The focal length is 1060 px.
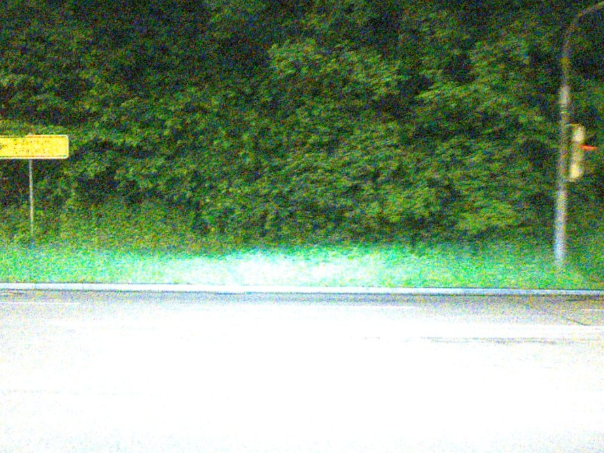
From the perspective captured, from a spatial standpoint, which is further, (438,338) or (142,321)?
(142,321)

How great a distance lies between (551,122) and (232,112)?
7349 mm

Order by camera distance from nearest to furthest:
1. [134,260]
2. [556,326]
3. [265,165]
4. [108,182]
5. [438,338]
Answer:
[438,338]
[556,326]
[134,260]
[265,165]
[108,182]

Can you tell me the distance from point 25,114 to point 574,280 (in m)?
13.5

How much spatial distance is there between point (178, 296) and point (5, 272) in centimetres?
423

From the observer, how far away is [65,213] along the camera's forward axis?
24.8 meters

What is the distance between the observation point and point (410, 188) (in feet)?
77.9

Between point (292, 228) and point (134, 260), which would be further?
point (292, 228)

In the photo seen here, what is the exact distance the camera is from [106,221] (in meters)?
25.2

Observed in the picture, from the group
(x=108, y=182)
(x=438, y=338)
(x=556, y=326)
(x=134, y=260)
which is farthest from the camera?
(x=108, y=182)

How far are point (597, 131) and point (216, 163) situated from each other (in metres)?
9.46

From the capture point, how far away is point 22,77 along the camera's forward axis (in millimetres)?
24100

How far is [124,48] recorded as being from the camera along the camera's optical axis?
2636cm

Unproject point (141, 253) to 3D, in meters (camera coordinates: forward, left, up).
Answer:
(22.68, 3.45, -0.55)

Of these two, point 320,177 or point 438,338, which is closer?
point 438,338

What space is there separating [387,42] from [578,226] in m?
6.30

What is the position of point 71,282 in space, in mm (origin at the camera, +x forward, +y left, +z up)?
(22300, 4901, -1131)

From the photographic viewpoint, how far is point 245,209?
985 inches

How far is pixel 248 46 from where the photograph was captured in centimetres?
2694

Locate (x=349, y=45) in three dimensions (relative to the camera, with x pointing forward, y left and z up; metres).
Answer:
(24.72, -1.11, 4.03)

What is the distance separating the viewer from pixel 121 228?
2491 cm

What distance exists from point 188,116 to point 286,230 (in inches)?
139

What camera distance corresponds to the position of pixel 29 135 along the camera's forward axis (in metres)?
23.9
